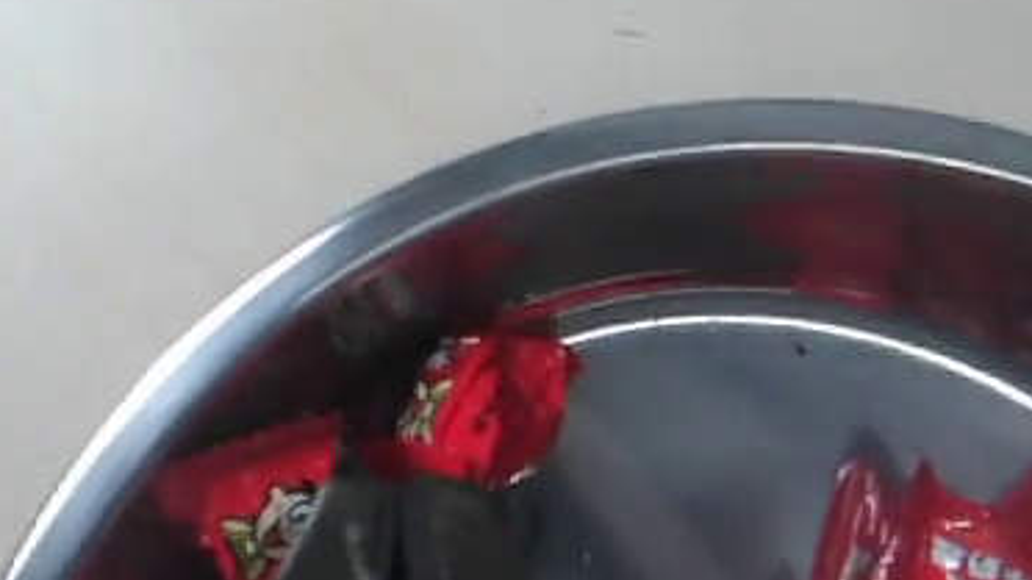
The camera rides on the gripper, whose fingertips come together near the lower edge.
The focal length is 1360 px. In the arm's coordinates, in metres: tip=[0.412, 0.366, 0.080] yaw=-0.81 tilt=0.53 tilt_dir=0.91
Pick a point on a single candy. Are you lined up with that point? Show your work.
Single candy: pixel (481, 403)
Spot straight below the gripper: (446, 521)
Gap right in the picture ≈ 0.006 m
Gap up in the picture ≈ 0.018 m
Picture right, in the arm's axes = (cos(yaw), sin(yaw)) = (cos(-0.81), sin(-0.81)) = (0.689, -0.724)
Picture up, in the arm's axes = (-sin(yaw), cos(yaw)) = (0.724, 0.689)
Move = gap right × picture right + gap up × picture up = 0.006 × (0.689, -0.724) + 0.018 × (0.724, 0.689) = (0.017, 0.008) m
New position = tip + move = (0.412, 0.366) + (0.017, 0.008) = (0.429, 0.374) m
Length of the move = √(0.017² + 0.008²) = 0.019 m
Lined up (within 0.02 m)? 0.019 < 0.02, so yes
